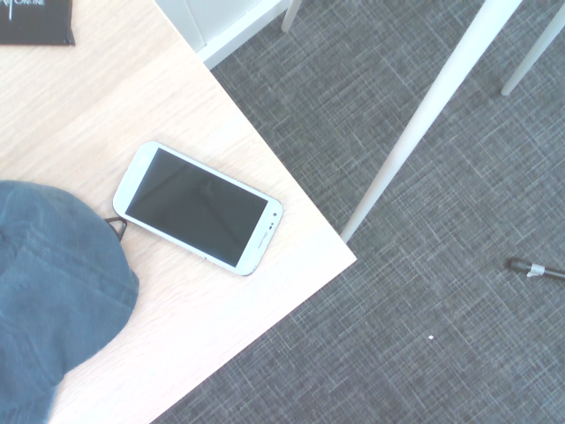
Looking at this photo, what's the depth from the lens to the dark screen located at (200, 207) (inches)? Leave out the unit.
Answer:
17.0
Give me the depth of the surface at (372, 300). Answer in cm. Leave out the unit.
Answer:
117.4
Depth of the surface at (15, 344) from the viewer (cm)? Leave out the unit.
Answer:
38.7
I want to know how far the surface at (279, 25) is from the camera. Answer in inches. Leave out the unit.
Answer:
47.9
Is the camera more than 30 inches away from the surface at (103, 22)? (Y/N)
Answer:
N
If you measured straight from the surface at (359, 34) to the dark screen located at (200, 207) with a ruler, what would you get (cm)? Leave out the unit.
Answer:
90.3
